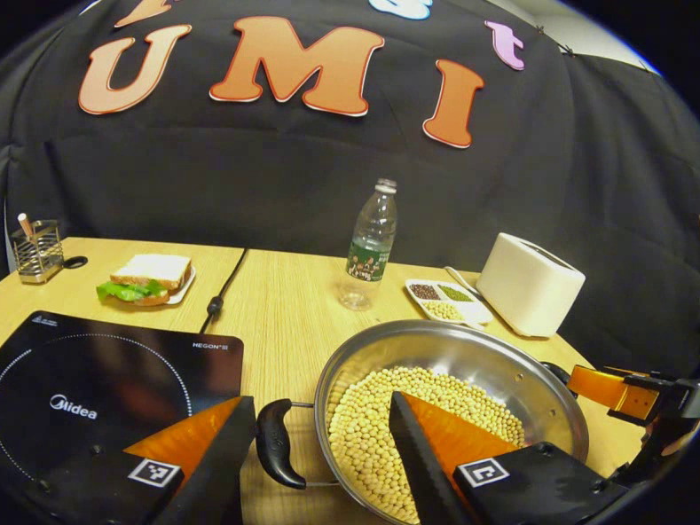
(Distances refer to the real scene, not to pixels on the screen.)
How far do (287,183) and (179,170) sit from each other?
0.26 metres

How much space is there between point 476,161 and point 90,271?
2.974 feet

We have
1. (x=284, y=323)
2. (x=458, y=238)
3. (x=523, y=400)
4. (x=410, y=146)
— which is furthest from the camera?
(x=458, y=238)

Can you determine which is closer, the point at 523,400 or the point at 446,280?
the point at 523,400

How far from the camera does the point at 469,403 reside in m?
0.27

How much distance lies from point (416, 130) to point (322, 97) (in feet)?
0.74

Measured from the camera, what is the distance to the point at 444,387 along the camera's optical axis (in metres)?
0.29

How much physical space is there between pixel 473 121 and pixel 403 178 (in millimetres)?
263

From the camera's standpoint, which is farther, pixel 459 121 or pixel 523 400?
pixel 459 121

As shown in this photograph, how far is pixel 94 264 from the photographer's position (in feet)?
1.27

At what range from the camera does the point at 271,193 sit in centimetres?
59.3

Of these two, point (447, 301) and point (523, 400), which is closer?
point (523, 400)

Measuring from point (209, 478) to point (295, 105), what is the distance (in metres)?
0.65

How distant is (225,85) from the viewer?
0.46 metres

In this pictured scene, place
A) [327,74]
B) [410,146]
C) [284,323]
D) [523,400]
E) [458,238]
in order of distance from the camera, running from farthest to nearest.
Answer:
1. [458,238]
2. [410,146]
3. [327,74]
4. [284,323]
5. [523,400]

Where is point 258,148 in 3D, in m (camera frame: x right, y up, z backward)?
(-0.188, 0.283, -0.543)

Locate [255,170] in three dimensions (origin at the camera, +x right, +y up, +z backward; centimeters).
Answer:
(-19.9, 23.1, -56.4)

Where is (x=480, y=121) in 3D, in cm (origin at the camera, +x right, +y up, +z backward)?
(33.7, 40.4, -57.7)

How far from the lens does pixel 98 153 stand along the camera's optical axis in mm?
448

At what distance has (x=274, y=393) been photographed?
25.4 centimetres

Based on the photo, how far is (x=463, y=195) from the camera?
2.245 ft

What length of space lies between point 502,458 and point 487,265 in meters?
0.57

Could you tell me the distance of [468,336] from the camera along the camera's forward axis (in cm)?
31.6
